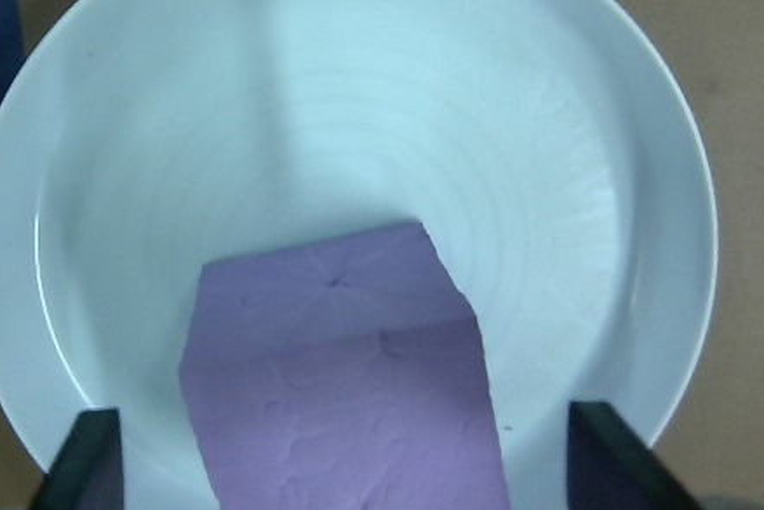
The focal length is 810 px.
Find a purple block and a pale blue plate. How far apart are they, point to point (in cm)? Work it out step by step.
Purple block: pixel (355, 420), depth ~ 16.6 cm
Pale blue plate: pixel (244, 122), depth ~ 21.8 cm
Difference in the image plane ~ 6.8 cm
Depth difference = 21.8 - 16.6 = 5.2 cm
Total distance = sqrt(difference in the image plane**2 + depth difference**2) = sqrt(6.8**2 + 5.2**2) = 8.6 cm
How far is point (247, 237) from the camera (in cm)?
22.3
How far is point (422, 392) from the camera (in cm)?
16.5
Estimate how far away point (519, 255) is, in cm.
22.4
